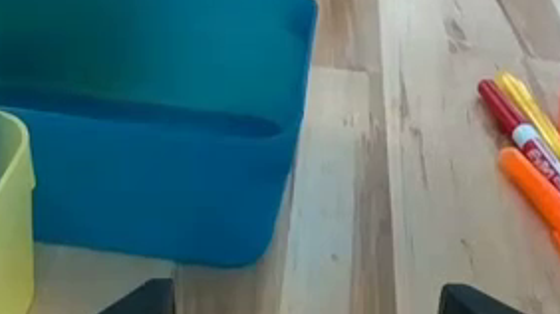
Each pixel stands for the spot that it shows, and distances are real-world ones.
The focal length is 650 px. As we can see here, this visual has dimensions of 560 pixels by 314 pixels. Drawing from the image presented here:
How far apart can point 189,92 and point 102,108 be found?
0.05m

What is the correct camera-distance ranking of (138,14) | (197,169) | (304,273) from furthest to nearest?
(138,14) > (304,273) > (197,169)

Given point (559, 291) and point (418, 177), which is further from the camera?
point (418, 177)

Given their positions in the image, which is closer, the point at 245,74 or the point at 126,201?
the point at 126,201

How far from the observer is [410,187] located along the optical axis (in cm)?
30.8

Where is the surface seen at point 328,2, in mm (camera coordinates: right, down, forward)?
(34, -110, 474)

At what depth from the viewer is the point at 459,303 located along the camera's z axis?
0.325ft

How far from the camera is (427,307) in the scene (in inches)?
9.78

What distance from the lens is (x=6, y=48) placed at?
0.34 meters

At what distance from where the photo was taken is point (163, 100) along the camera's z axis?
349 millimetres

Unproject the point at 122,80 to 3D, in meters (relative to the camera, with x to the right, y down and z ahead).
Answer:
(-0.085, -0.041, 0.347)

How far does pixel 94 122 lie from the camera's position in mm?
218

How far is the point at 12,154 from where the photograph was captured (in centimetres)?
21.6

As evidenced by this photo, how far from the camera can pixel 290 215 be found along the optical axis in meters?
0.29

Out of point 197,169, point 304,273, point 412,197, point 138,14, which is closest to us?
point 197,169

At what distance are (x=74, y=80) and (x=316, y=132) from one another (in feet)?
0.44

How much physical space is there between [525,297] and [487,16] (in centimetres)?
27.6

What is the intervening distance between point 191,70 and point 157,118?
31 millimetres

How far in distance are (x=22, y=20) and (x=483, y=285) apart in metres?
0.26

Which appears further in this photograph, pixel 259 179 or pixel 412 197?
pixel 412 197

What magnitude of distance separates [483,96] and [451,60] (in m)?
0.05

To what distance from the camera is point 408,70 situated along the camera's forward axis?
40.0 cm

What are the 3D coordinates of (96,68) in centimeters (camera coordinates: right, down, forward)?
(-9.8, -4.7, 34.5)
